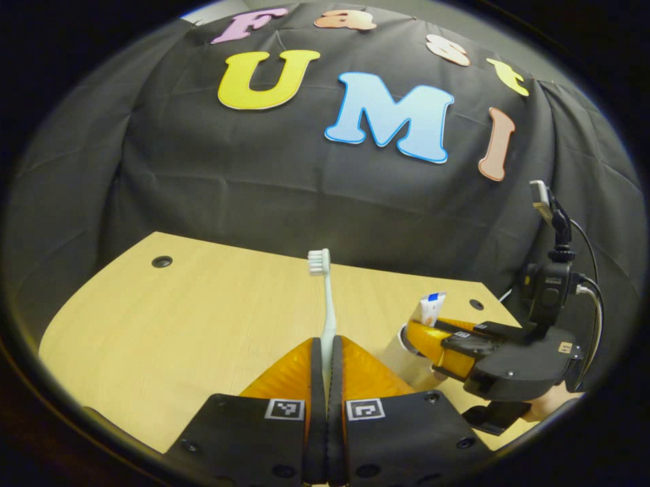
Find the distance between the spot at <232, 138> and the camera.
25.4 inches from the camera.
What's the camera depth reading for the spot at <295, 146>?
It's 26.4 inches away.
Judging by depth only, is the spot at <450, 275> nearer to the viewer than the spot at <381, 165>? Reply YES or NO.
NO
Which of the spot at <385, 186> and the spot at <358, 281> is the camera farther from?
the spot at <385, 186>
